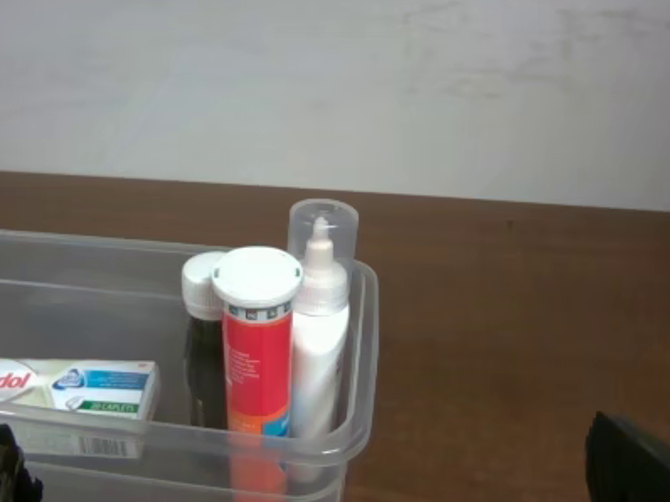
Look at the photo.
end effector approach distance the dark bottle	14cm
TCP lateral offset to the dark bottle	4cm to the left
